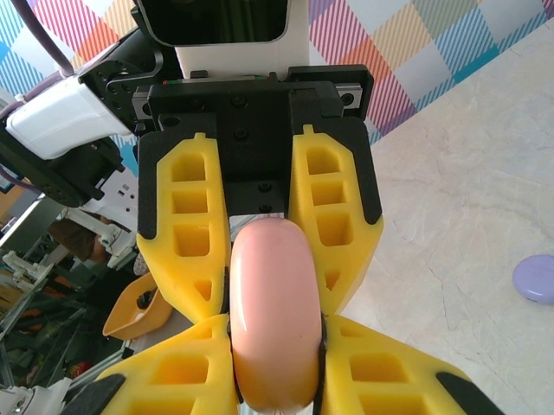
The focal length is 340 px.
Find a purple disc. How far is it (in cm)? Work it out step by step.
Pixel: (533, 272)
Opposite edges: (533, 256), (533, 300)
Size in the image = 300 - 256 = 44 px
Actual size ≈ 4.4 cm
Distance = focal length × actual size / size in the image = 340 × 4.4 / 44 = 34.0 cm
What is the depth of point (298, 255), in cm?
8.0
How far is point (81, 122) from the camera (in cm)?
30.5
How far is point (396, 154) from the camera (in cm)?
62.2
